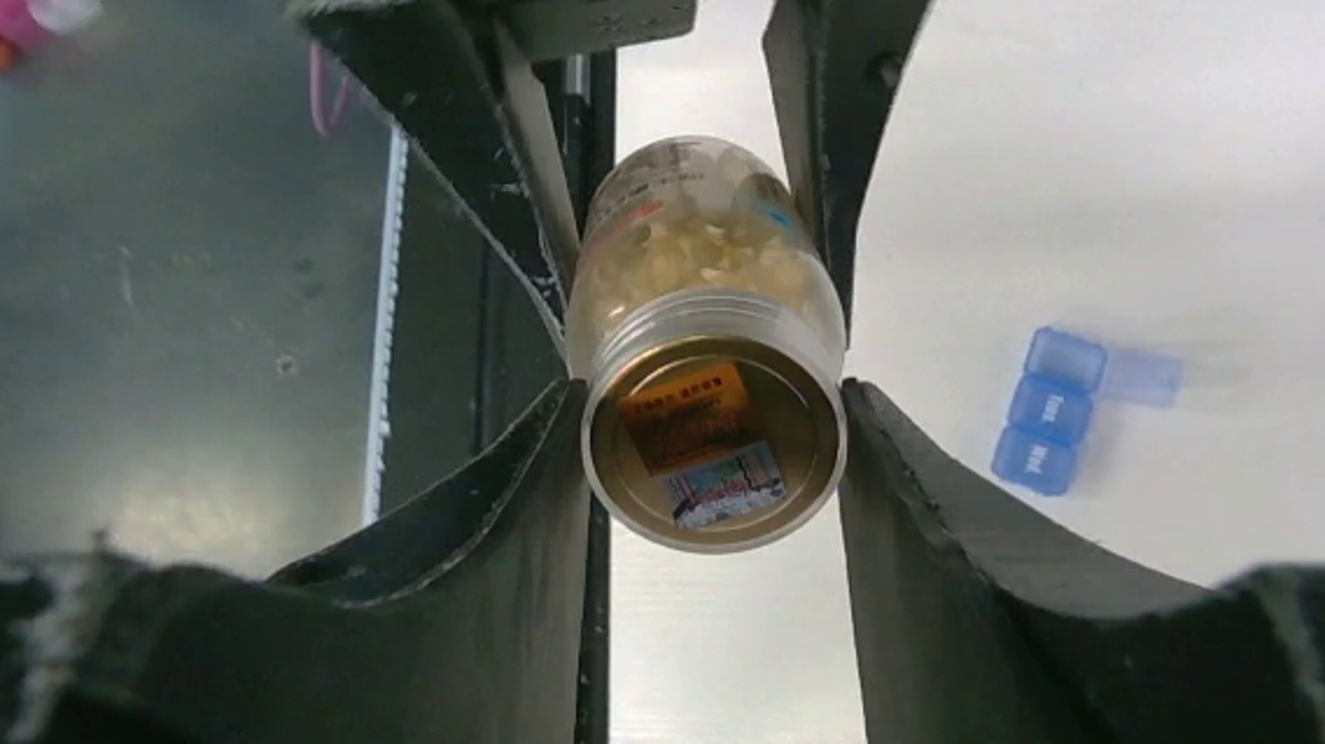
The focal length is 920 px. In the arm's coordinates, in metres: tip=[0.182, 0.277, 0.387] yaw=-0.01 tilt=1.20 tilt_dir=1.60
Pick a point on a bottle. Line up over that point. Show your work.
Bottle: at (703, 325)
Where the gripper would land: (719, 400)
Error right in the image: about 0.000 m
Error up in the image: about 0.008 m
Image right, in the arm's axes = (cos(yaw), sin(yaw)) = (cos(-0.01), sin(-0.01)) = (1.000, -0.010)
Image up, in the arm's axes = (-sin(yaw), cos(yaw)) = (0.010, 1.000)
Move = error right * image right + error up * image up = 0.000 * (1.000, -0.010) + 0.008 * (0.010, 1.000) = (0.000, 0.008) m
Goal = tip + move = (0.182, 0.277) + (0.000, 0.008) = (0.182, 0.285) m
Distance to move = sqrt(0.000^2 + 0.008^2) = 0.008 m
Lined up before the move (within 0.02 m)? 0.008 < 0.02, so yes
